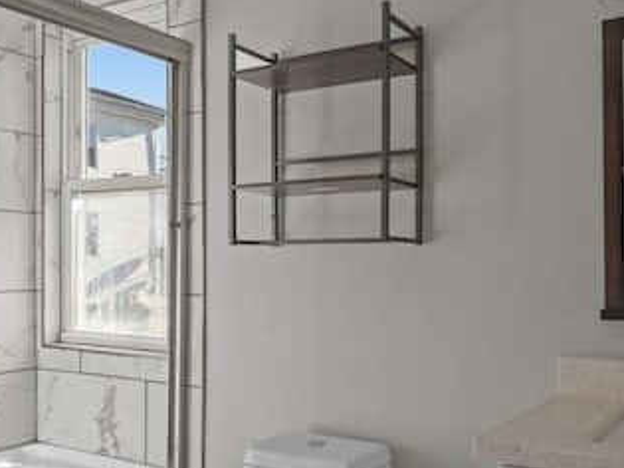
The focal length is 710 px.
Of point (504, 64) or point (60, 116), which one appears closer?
point (504, 64)

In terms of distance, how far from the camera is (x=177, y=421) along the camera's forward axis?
8.02 ft

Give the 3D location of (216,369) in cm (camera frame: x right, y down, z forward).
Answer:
(-31, 46, 239)

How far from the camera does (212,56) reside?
2461 millimetres

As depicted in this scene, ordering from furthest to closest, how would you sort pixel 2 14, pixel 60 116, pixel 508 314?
pixel 60 116 > pixel 2 14 > pixel 508 314

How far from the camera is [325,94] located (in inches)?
85.6

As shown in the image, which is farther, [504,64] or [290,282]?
[290,282]

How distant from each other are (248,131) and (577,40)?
3.49 feet

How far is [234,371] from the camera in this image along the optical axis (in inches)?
92.4

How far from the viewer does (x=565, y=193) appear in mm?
1736

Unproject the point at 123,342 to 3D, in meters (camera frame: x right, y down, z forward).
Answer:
(-0.66, 0.38, 2.55)

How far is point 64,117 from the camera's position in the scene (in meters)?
2.56

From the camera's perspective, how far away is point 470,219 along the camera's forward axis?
1.88 m

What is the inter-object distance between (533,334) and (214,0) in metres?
1.53

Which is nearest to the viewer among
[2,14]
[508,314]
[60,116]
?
[508,314]

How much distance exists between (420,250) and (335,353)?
1.38 feet

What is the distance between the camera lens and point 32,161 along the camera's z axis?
2.44m

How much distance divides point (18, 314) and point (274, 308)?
0.83 metres

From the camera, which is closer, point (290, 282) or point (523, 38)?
point (523, 38)

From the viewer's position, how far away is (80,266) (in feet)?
8.43

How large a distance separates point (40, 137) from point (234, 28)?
2.42 feet

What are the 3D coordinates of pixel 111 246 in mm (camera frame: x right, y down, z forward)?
(-693, 50, 2572)

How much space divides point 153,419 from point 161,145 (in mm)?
944
